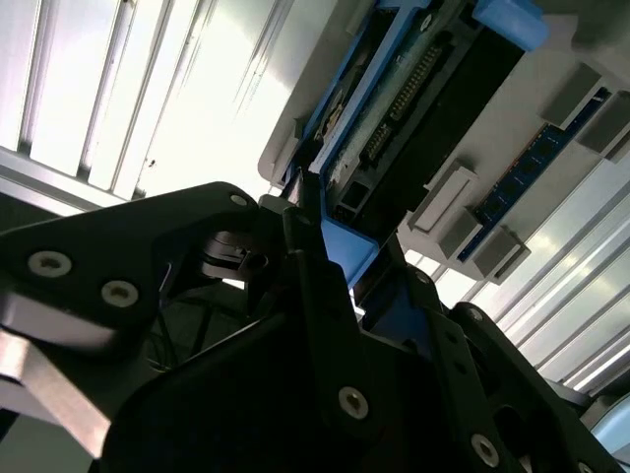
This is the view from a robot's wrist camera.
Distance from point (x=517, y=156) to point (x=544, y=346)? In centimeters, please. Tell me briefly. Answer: The distance from point (x=544, y=346) to point (x=517, y=156) is 20.8 centimeters.
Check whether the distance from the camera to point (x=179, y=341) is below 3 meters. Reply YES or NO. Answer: YES
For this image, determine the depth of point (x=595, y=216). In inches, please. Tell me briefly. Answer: Relative to the camera, point (x=595, y=216) sits at a depth of 11.9 inches.
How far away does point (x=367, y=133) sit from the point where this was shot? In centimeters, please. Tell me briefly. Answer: From the viewpoint of this photo, point (x=367, y=133) is 12.5 centimeters away.
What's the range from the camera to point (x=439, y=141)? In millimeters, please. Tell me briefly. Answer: The range from the camera to point (x=439, y=141) is 112 millimeters.
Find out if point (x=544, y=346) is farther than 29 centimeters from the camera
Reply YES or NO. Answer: YES
